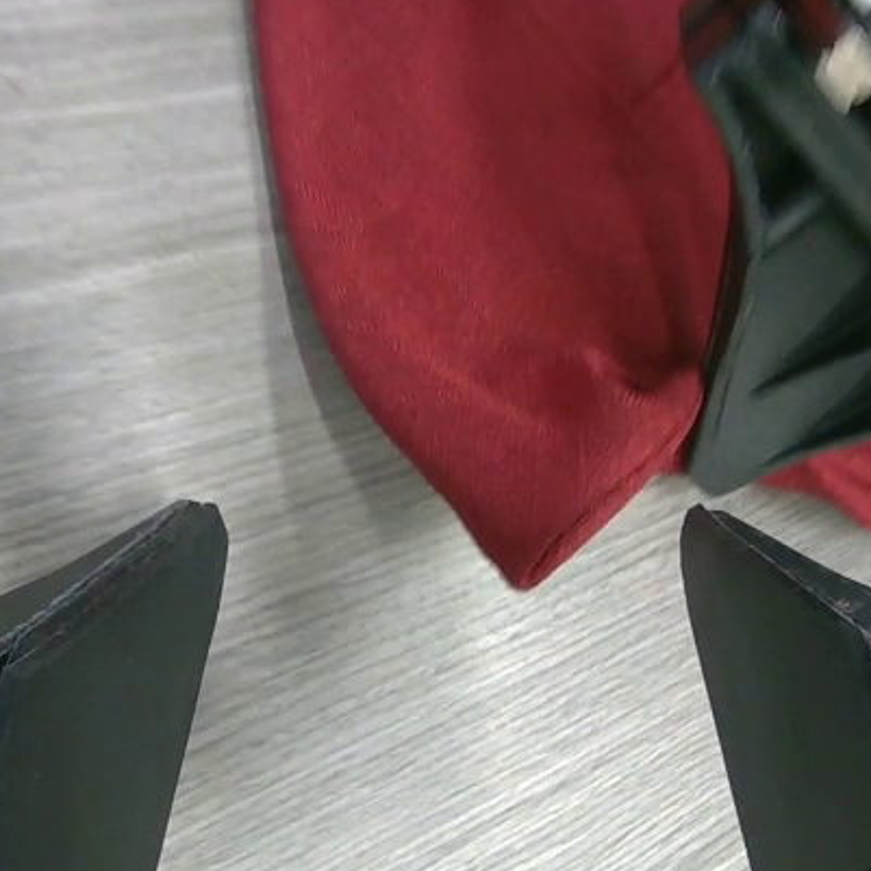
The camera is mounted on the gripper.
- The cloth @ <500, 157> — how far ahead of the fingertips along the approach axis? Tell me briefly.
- Still 0.121 meters.
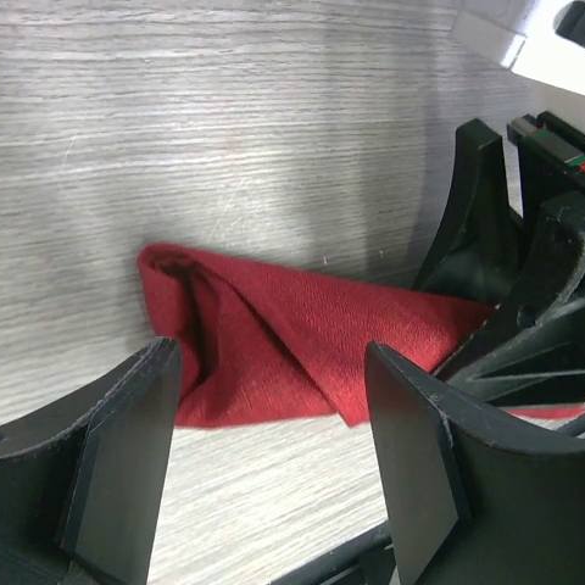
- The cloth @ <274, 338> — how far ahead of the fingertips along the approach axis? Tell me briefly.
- Still 0.030 meters.
